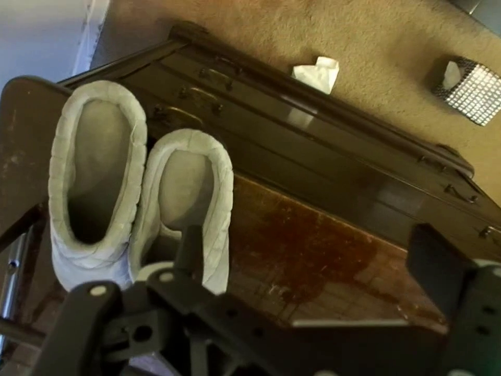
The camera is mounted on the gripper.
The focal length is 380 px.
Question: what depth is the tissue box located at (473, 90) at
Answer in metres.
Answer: Approximately 0.962 metres.

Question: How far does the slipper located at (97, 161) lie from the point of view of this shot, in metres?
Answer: Approximately 0.374 metres.

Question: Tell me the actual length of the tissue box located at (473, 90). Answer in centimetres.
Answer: Approximately 16.5 centimetres.

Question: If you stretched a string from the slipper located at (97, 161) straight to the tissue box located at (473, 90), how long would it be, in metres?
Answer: Approximately 0.964 metres.

